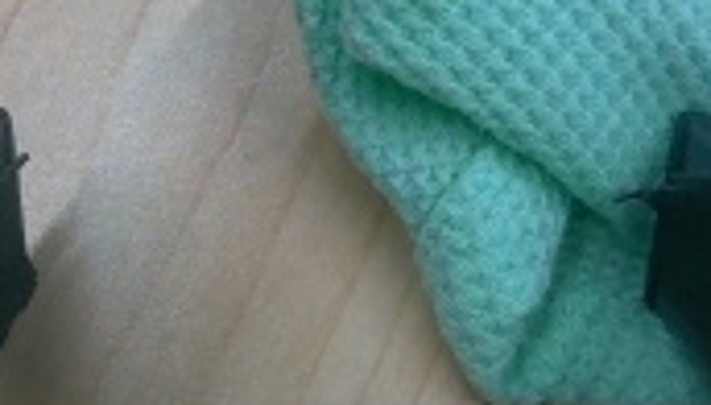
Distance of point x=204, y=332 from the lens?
Around 0.101 metres.
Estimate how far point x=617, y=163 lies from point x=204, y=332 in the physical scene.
Around 0.048 metres.
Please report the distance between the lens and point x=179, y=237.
Around 0.105 metres.
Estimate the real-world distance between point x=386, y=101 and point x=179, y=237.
Around 0.029 metres.
